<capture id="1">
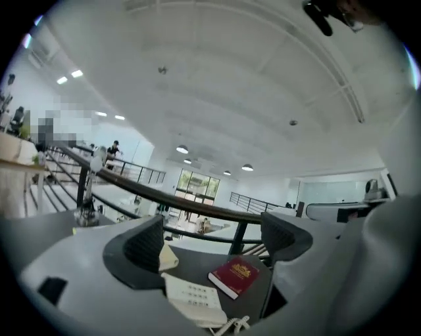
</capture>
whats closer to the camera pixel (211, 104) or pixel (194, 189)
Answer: Pretty sure it's pixel (211, 104).
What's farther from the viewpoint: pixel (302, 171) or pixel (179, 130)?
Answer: It's pixel (179, 130).
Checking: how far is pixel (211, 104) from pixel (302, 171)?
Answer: About 4.02 m.
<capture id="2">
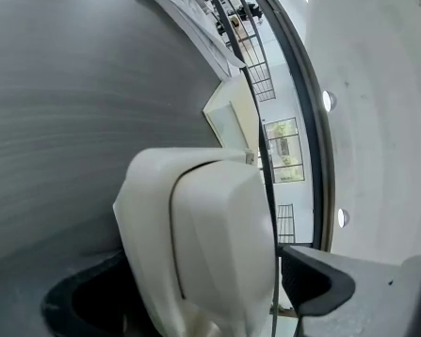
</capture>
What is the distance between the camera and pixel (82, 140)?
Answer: Around 0.06 m.
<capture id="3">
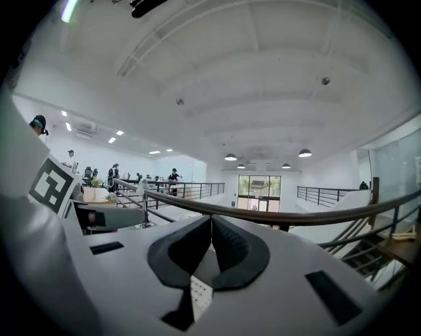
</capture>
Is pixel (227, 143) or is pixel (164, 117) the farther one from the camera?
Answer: Pixel (227, 143) is the farther one.
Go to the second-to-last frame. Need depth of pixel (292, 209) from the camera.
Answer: It's 6.33 m away.
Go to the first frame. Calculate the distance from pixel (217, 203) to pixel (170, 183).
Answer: 3.85 m
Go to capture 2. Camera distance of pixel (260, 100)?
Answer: Depth: 6.27 m.
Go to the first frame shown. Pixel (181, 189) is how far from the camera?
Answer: Roughly 7.22 m from the viewpoint.
